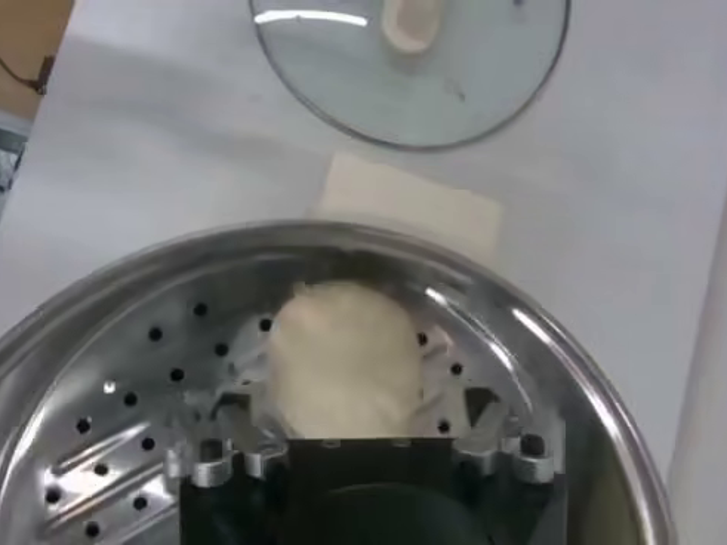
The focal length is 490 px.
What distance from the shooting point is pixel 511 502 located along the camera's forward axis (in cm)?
14.2

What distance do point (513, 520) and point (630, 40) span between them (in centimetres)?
46.3

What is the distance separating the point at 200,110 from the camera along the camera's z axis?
38.9 centimetres

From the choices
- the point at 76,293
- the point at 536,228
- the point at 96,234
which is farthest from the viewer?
the point at 536,228

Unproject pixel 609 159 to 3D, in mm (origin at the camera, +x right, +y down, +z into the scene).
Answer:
(215, -100, 443)

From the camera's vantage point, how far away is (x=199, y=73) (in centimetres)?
39.2

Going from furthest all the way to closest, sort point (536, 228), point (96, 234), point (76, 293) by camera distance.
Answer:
point (536, 228) → point (96, 234) → point (76, 293)

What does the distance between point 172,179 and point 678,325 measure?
1.482 feet

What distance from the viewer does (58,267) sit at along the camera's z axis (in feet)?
1.19

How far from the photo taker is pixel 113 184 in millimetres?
375

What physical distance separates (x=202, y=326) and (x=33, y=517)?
11.7 centimetres

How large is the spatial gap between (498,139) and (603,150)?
0.320ft

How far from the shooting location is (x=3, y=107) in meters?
1.03

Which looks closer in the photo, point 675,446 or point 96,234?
point 96,234

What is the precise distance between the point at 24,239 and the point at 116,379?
0.19 meters

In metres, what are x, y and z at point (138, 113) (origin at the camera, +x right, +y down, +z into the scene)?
(-0.181, -0.128, 0.382)

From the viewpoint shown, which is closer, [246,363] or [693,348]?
[246,363]

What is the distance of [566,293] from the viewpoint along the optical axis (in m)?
0.43

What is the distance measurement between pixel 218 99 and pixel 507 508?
0.36m

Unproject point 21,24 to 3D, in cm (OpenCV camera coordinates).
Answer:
(-77.6, -56.2, 105.7)

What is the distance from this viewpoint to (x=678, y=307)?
0.45m

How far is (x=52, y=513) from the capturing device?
0.720 ft

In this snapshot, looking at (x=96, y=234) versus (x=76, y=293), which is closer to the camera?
(x=76, y=293)
